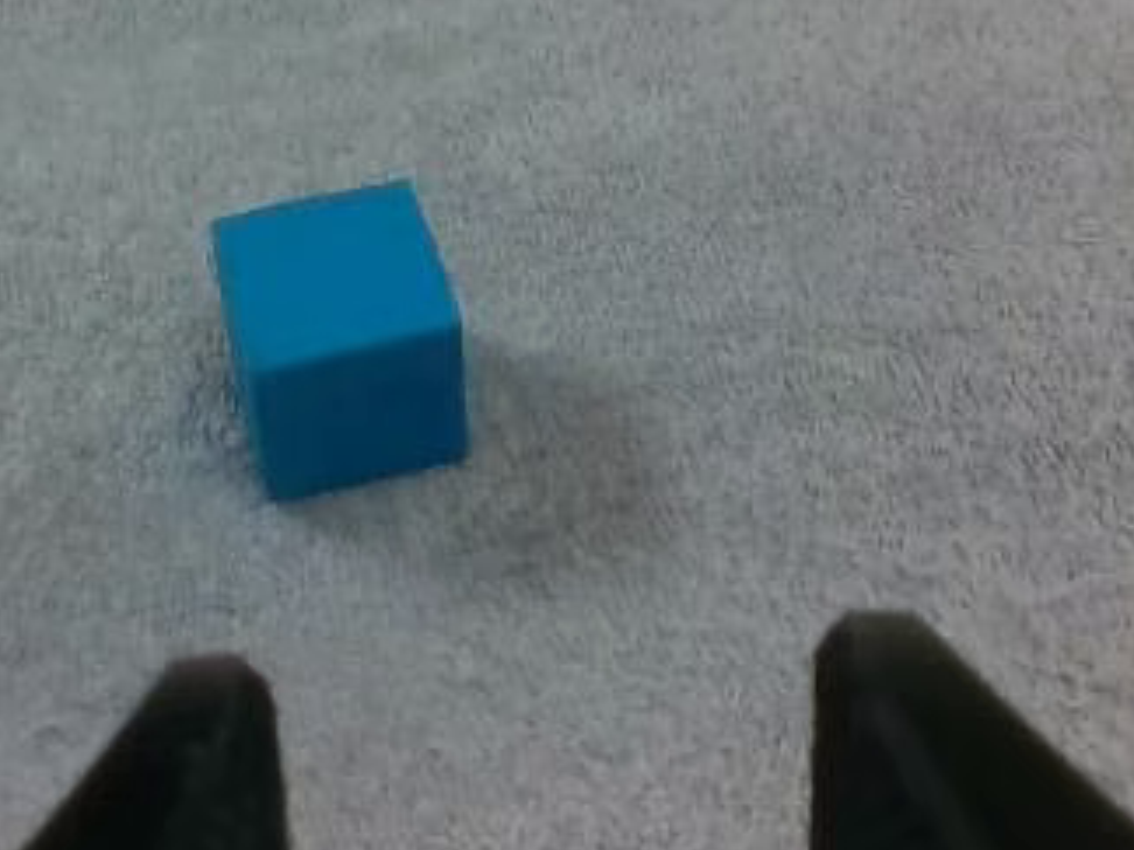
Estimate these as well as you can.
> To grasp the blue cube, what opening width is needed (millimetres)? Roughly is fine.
38 mm
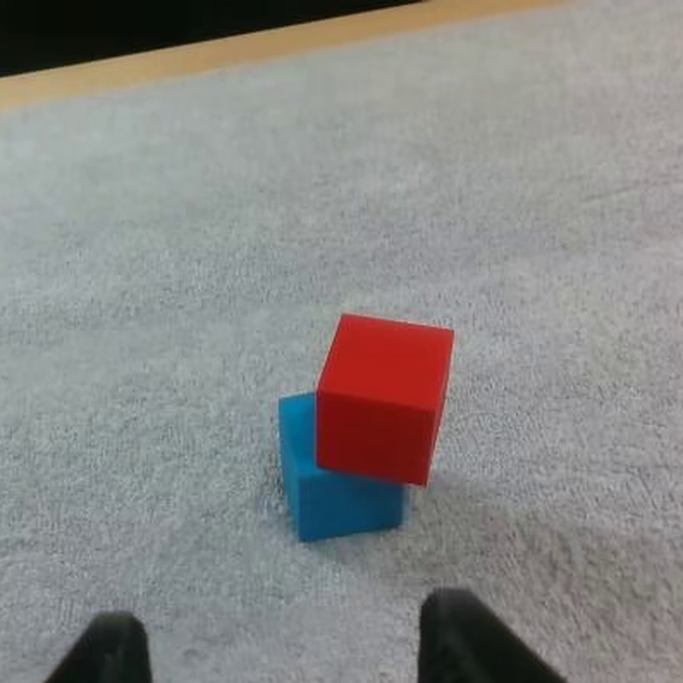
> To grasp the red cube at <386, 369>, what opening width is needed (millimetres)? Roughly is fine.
38 mm
